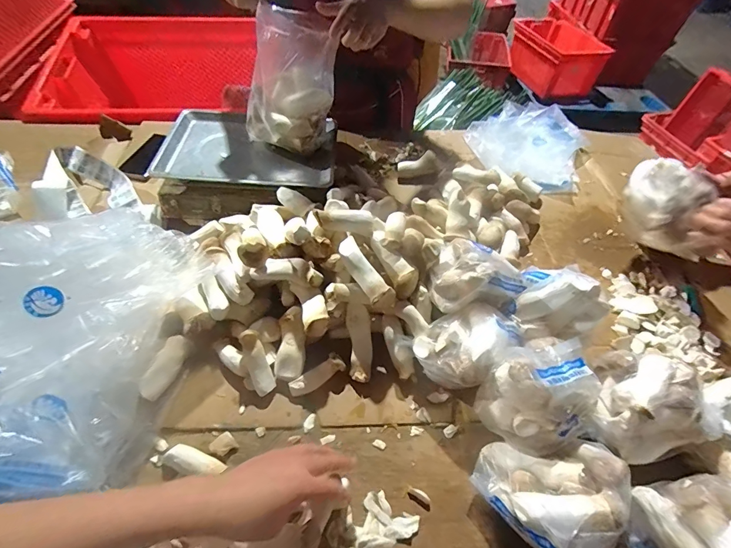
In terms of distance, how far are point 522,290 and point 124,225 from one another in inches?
22.56

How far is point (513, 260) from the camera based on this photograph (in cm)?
74.5

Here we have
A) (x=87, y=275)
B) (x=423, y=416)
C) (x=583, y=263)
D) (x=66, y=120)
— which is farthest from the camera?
(x=66, y=120)

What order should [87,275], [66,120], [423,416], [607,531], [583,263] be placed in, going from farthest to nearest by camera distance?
[66,120], [583,263], [423,416], [87,275], [607,531]

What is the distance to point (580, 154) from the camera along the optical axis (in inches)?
38.87

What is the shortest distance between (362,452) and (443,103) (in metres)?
1.845

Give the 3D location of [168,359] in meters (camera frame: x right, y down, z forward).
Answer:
(-0.289, 0.125, 0.576)

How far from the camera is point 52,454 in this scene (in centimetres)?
41.0

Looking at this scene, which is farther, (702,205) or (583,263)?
(583,263)

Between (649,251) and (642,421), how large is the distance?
0.432 meters

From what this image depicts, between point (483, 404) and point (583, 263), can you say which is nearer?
point (483, 404)

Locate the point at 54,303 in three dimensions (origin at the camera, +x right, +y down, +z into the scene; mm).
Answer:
(-350, 33, 443)

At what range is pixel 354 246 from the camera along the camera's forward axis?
0.593 metres

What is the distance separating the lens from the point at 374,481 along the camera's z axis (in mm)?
522

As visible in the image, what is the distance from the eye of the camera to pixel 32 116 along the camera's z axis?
1.001m

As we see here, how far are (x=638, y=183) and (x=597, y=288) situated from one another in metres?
0.275

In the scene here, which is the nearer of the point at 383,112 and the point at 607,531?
the point at 607,531

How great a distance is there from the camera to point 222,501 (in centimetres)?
35.7

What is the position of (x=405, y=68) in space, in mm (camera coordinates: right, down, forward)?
(101, -514, 983)

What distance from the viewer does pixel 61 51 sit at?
1.070 metres

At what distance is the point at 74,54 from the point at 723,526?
65.16 inches

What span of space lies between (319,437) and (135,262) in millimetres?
344

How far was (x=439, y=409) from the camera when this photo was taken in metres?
0.584
